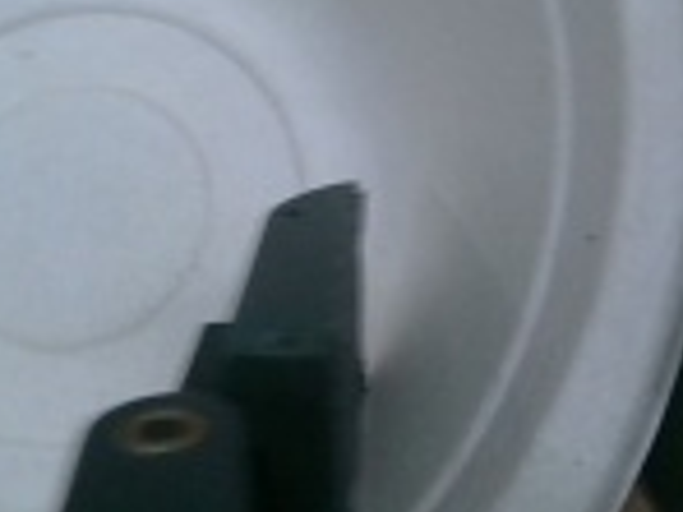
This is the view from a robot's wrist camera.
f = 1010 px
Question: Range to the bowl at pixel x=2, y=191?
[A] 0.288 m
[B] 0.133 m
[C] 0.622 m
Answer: B

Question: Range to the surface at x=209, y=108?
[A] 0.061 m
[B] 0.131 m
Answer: B

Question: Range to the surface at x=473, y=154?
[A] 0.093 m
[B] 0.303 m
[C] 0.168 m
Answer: A

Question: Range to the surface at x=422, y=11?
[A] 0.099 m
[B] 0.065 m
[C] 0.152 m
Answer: A

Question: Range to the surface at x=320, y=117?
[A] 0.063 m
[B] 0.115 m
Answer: B

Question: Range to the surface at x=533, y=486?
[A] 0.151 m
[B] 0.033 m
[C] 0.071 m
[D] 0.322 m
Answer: C

